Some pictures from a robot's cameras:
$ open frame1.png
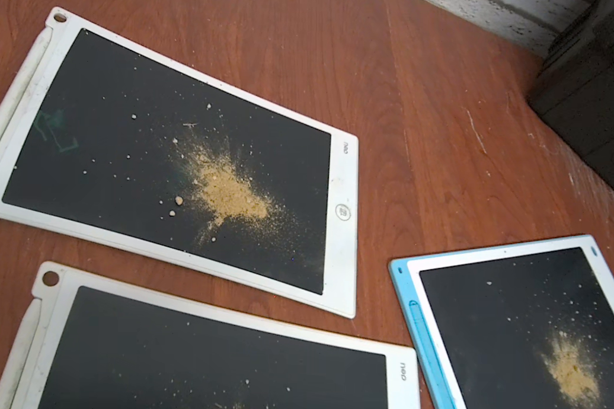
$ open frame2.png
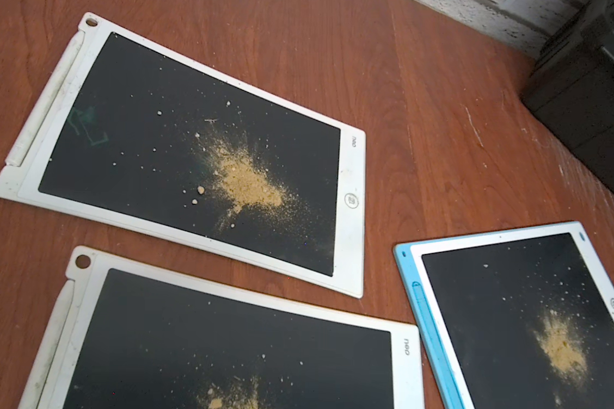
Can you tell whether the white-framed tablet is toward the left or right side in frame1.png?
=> left
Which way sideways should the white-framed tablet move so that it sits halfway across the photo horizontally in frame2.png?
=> right
